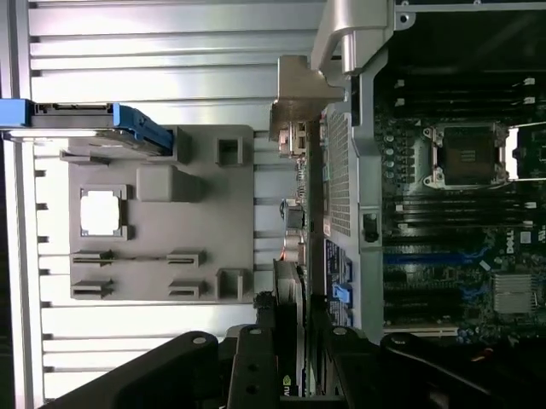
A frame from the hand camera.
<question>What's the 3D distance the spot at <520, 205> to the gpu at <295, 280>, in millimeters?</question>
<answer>365 mm</answer>
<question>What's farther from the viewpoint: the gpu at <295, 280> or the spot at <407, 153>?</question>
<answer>The spot at <407, 153></answer>
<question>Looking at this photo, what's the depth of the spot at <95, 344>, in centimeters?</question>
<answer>40.9 cm</answer>
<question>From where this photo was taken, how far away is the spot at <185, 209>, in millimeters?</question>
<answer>396 mm</answer>
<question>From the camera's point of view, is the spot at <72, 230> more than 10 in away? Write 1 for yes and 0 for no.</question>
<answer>1</answer>
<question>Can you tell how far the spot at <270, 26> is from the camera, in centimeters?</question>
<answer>39.4 cm</answer>
